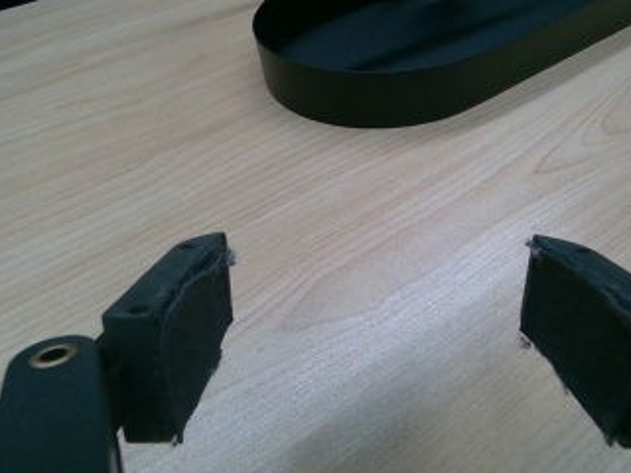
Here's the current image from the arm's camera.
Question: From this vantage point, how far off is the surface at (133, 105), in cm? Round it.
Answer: around 27 cm

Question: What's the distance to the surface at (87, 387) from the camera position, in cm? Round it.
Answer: around 6 cm

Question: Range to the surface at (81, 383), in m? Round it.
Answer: around 0.06 m

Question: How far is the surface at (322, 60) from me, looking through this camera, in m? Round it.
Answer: around 0.27 m

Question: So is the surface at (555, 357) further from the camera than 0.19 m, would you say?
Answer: nope

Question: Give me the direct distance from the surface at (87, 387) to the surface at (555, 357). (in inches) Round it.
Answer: around 3 in

